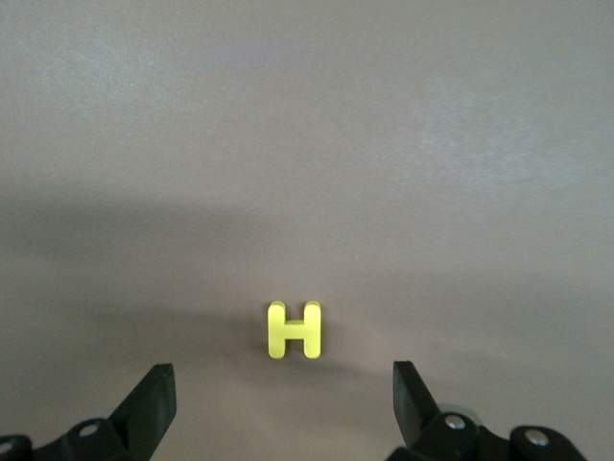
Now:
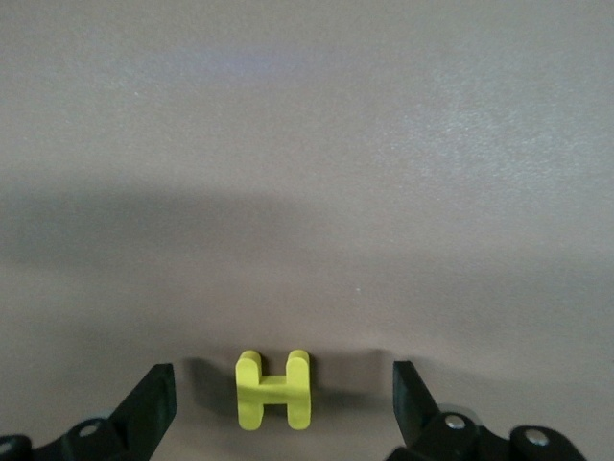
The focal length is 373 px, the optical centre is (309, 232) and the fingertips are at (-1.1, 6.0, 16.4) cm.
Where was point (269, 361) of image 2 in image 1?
[291, 309]
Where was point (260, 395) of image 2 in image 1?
[284, 332]
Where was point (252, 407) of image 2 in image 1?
[278, 341]
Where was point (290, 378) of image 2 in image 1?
[306, 321]
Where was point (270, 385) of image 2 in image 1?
[292, 325]
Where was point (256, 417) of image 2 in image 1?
[281, 348]
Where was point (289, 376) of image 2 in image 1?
[306, 319]
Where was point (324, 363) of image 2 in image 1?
[332, 310]
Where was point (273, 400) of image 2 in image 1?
[294, 336]
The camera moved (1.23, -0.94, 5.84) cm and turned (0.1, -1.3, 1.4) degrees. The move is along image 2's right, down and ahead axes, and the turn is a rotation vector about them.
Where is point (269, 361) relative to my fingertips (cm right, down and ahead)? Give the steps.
Match in image 1: (291, 309)
Lens distortion: small
Without the rotation = (291, 309) rotated by (-0.1, 1.3, -1.4) degrees = (301, 310)
Disparity in y = 310 − 361 = -51 px
Pixels from centre = 310 − 232 = 78 px
Depth = (focal length × move down − pixels from centre × move ahead) / disparity = (373 × (-0.94) − 78 × 5.84) / (-51) = (-350.62 − 455.52) / (-51) = -806.14 / (-51) = 15.8 cm
Right of the camera = (x − centre x) × depth / focal length = (269 − 309) × 15.8 / 373 = -1.7 cm
Down from the camera = (y − centre y) × depth / focal length = (361 − 232) × 15.8 / 373 = 5.5 cm
Offset = (right, down, depth) − fingertips = (-1.7, 5.5, 15.8) − (-1.1, 6.0, 16.4) = (-0.6, -0.5, -0.6) cm
Between the fingers? yes
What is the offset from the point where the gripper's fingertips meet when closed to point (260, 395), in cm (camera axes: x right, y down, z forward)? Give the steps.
Match in image 1: (284, 332)
Lens distortion: small
Without the rotation = (284, 332) rotated by (-0.1, 1.3, -1.4) degrees = (295, 333)
Disparity in y = 333 − 395 = -62 px
Pixels from centre = 333 − 232 = 101 px
Depth = (focal length × move down − pixels from centre × move ahead) / disparity = (373 × (-0.94) − 101 × 5.84) / (-62) = (-350.62 − 589.84) / (-62) = -940.46 / (-62) = 15.2 cm
Right of the camera = (x − centre x) × depth / focal length = (260 − 309) × 15.2 / 373 = -2.0 cm
Down from the camera = (y − centre y) × depth / focal length = (395 − 232) × 15.2 / 373 = 6.6 cm
Offset = (right, down, depth) − fingertips = (-2.0, 6.6, 15.2) − (-1.1, 6.0, 16.4) = (-0.9, 0.6, -1.2) cm
Between the fingers? yes
